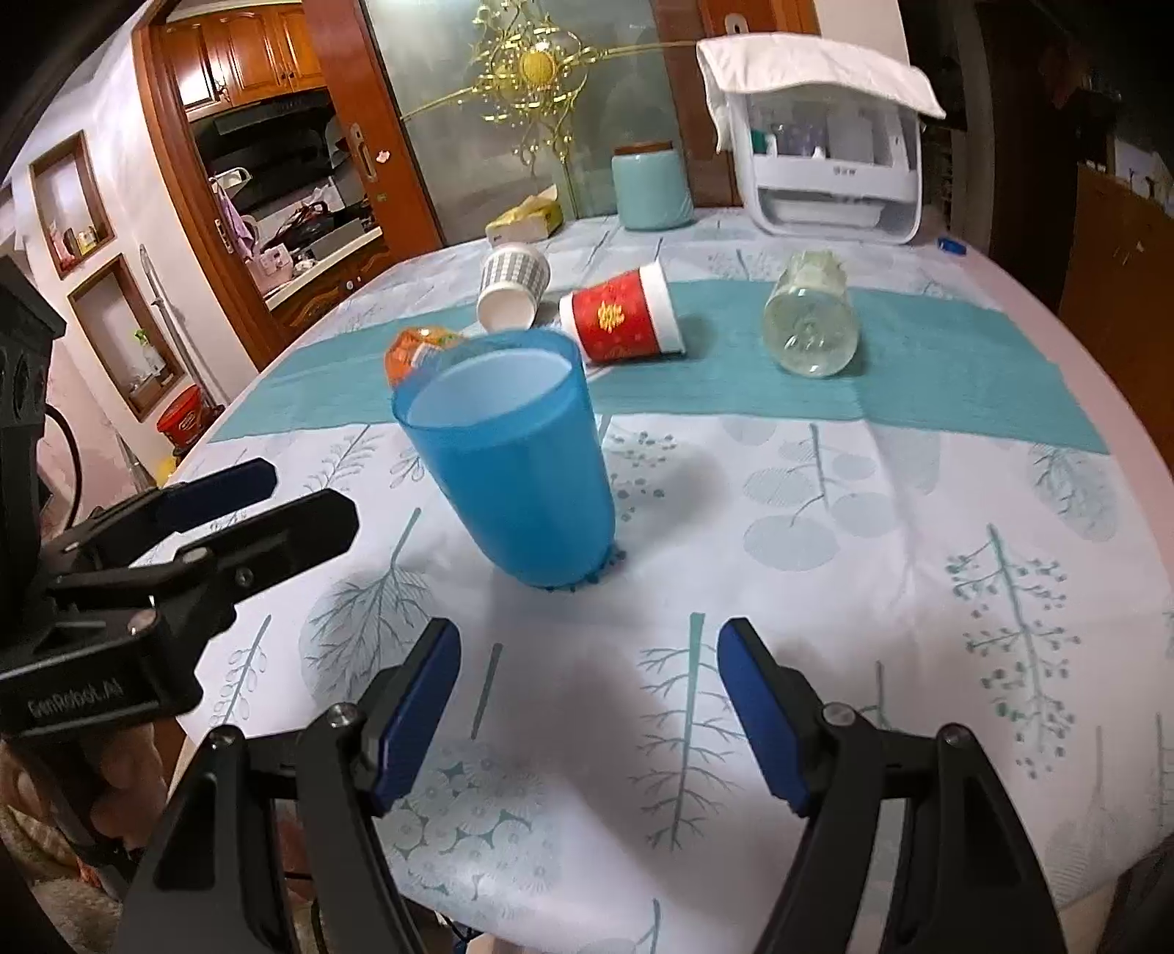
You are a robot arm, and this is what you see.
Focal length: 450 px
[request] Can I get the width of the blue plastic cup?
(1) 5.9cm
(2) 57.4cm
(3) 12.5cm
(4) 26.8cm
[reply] 1
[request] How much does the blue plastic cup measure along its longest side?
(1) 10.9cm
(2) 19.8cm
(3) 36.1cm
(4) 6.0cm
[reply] 1
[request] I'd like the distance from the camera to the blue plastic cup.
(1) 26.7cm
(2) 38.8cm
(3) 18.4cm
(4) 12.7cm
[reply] 4
